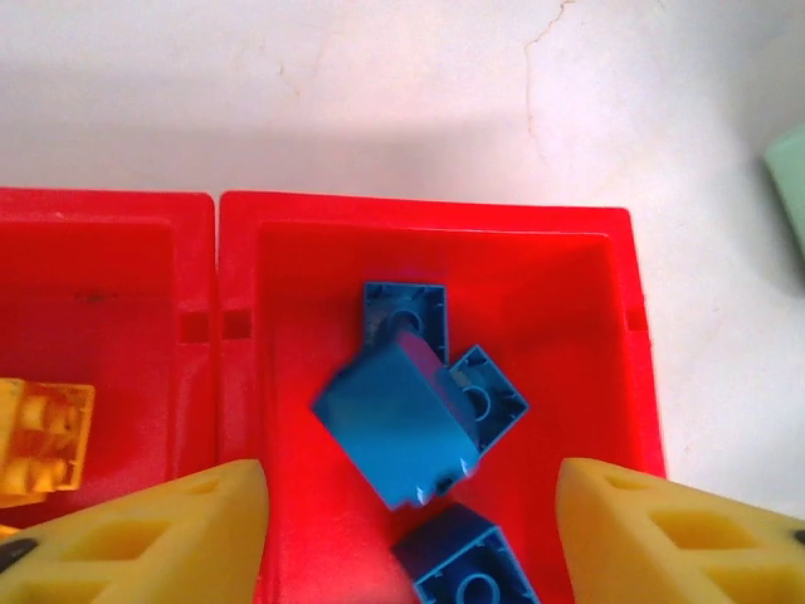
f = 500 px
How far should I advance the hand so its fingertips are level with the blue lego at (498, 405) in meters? 0.08 m.
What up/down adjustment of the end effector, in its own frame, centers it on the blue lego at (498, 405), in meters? Down by 0.05 m.
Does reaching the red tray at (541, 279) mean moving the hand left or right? Right.
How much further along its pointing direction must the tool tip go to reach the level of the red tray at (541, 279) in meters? 0.10 m.
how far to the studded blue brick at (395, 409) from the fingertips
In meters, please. 0.03 m.
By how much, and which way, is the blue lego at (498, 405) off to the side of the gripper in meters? Right by 0.03 m.
